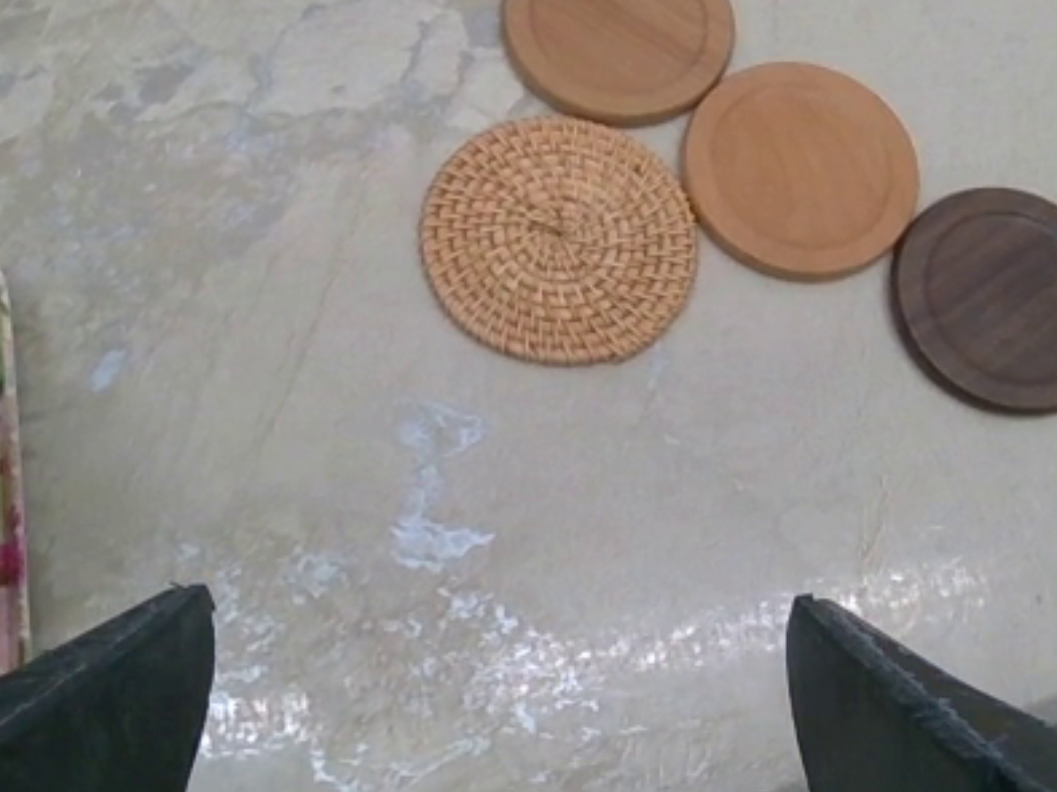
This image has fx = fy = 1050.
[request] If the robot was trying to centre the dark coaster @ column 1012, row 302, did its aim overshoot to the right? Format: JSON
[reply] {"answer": "no"}
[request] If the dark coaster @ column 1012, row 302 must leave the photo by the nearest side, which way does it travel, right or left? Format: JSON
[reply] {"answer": "right"}
